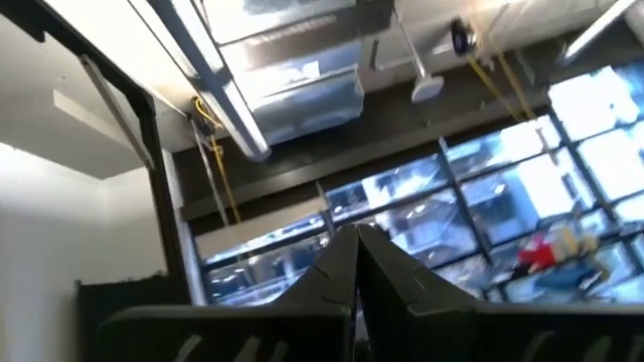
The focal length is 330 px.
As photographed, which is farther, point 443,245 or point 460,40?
point 443,245

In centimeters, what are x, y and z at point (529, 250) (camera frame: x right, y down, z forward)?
(186.5, 63.9, 300.1)

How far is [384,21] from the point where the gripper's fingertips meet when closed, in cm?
221.8

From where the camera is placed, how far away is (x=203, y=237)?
3.036 m

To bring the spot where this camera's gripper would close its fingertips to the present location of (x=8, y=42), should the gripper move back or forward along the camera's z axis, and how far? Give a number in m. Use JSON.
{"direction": "forward", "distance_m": 1.339}

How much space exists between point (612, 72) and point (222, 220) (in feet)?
13.014

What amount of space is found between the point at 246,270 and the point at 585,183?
10.886 ft

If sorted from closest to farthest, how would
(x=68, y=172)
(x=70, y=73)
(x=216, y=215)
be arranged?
(x=70, y=73), (x=68, y=172), (x=216, y=215)

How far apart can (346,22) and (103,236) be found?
229.2 cm

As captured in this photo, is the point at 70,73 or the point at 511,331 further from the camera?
the point at 70,73

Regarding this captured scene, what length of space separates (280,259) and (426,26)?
7.740ft

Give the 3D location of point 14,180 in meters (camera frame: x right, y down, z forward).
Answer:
(-1.782, -0.008, 1.833)

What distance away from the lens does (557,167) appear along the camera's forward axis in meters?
3.062

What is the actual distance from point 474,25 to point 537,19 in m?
0.674

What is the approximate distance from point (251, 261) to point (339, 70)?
1.959 m

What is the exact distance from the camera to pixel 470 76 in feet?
10.063

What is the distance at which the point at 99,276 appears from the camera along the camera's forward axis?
2.248 m

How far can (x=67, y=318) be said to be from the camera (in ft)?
6.203

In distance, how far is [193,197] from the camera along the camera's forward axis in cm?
297.9

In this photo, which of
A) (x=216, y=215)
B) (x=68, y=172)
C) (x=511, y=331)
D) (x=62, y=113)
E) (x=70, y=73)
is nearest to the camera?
(x=511, y=331)

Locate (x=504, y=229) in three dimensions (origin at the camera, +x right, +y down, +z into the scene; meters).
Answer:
(1.650, 0.448, 3.041)

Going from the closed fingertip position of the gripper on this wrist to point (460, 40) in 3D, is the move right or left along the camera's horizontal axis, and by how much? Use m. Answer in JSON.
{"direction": "right", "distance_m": 1.042}

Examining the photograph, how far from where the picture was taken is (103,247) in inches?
93.18

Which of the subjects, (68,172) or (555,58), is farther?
(555,58)

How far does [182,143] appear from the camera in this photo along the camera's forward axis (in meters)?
2.796

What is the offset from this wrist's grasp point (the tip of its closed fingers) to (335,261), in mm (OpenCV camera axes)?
(-9, 0, -33)

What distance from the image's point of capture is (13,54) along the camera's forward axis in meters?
1.503
